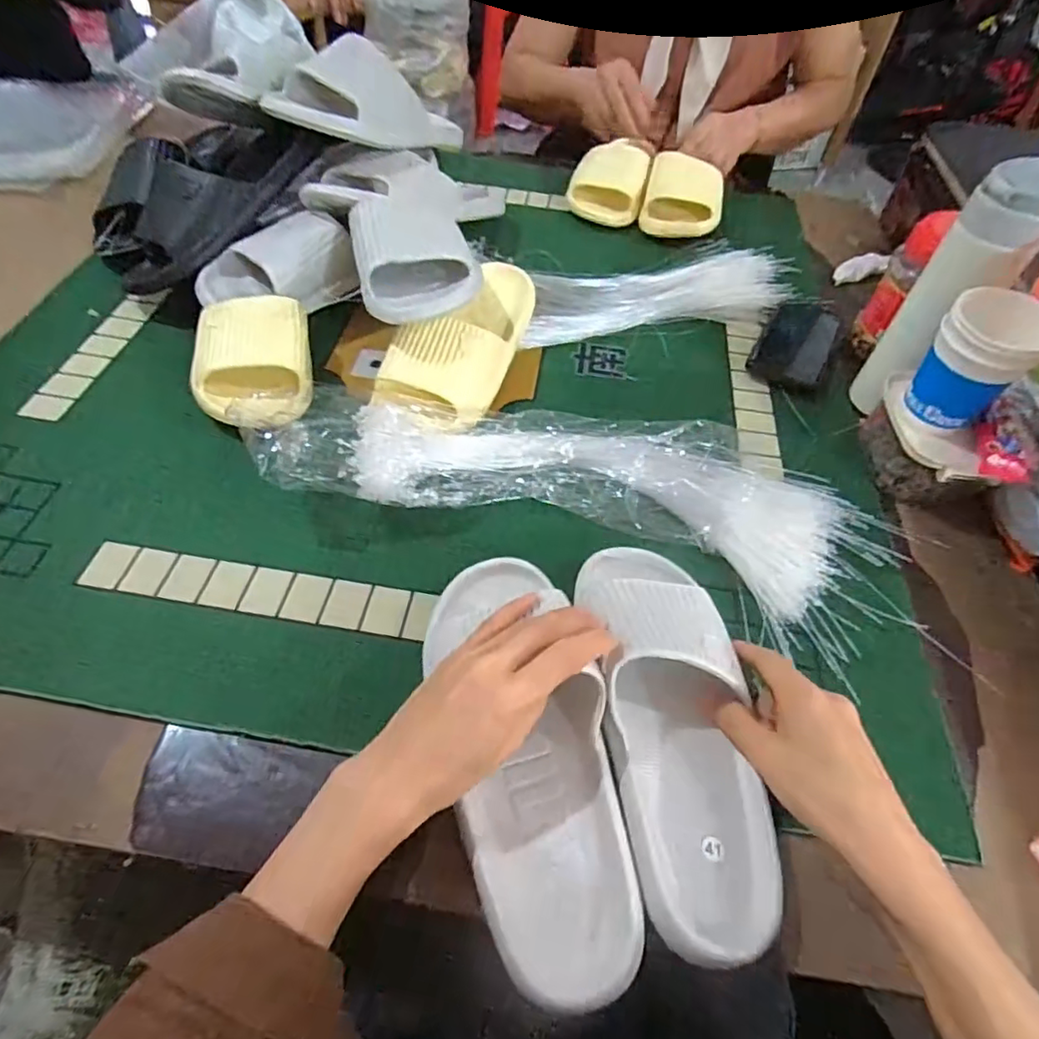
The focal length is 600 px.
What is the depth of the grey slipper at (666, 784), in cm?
37.7
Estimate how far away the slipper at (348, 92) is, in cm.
64.7
